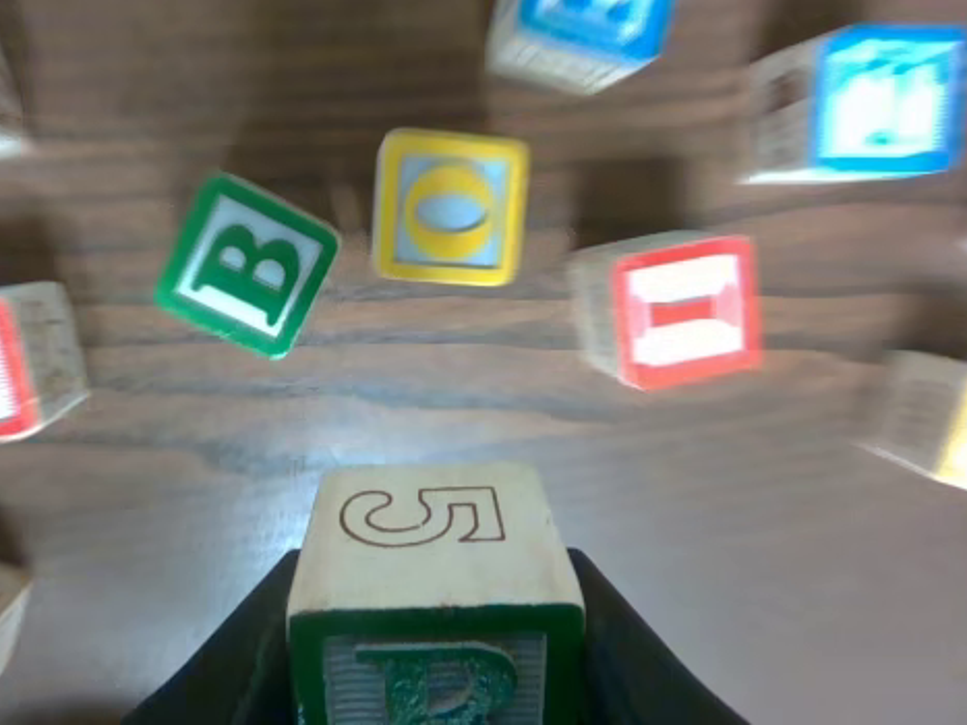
- To drag the patterned cube at pixel column 452, row 177 away from the green-lettered cube at pixel column 255, row 251, should I pull it leftward in the picture?
= no
- If the green-lettered cube at pixel column 255, row 251 is the target, which direction of camera turn would worsen the aim, right or left?
= right
